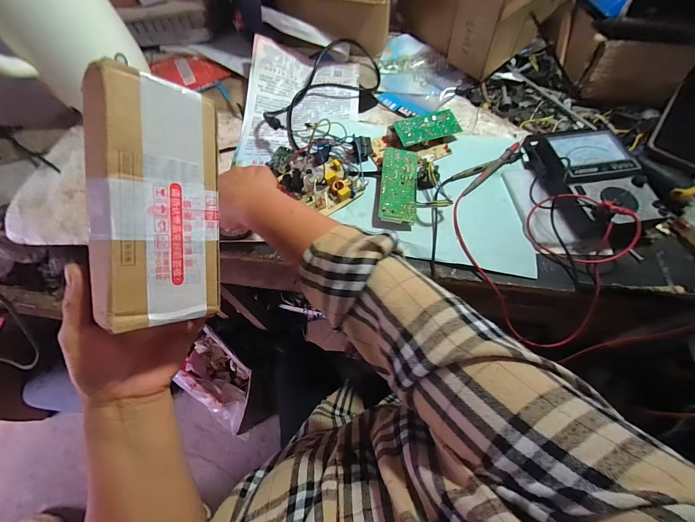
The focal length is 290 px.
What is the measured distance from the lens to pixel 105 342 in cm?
23.8

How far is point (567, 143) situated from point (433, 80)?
265 millimetres

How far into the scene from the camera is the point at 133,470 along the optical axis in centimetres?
25.0

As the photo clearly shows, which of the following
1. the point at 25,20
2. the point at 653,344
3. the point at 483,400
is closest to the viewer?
the point at 483,400

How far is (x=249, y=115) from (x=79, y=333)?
1.459 feet

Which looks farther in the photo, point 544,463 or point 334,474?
point 334,474

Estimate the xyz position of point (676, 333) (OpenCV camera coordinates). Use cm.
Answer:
(56.3, 12.3, 50.0)

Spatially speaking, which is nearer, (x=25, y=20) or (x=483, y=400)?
(x=483, y=400)

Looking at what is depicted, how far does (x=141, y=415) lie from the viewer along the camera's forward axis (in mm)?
254

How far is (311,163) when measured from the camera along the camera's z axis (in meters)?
0.47

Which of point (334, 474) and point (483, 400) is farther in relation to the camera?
point (334, 474)

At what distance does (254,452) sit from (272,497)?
88.8 cm

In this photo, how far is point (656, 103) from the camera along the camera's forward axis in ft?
1.49

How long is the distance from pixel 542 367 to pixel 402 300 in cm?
10.2

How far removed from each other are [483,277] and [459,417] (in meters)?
0.24

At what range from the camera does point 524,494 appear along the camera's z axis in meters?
0.15

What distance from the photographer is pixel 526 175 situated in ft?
1.46

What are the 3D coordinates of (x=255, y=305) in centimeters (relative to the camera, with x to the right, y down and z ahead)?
(-30.7, 14.8, 97.3)

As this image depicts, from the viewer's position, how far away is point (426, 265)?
40.2cm

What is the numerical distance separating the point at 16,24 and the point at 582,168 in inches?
32.29

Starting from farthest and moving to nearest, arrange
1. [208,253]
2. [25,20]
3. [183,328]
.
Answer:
[25,20] > [183,328] > [208,253]

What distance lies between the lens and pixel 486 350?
194 mm

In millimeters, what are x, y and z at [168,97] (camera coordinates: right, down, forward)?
(-135, -123, 220)
